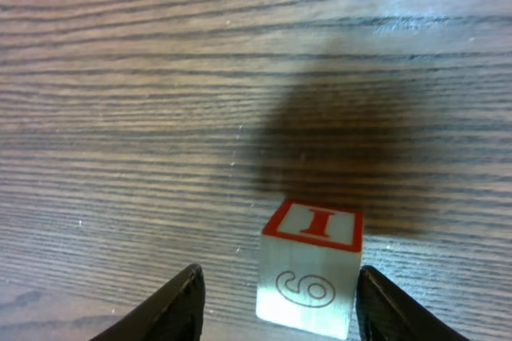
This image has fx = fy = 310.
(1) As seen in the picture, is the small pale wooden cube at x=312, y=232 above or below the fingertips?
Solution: above
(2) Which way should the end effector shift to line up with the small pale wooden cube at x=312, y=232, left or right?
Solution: right
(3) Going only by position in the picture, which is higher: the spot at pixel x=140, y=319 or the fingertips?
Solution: the fingertips
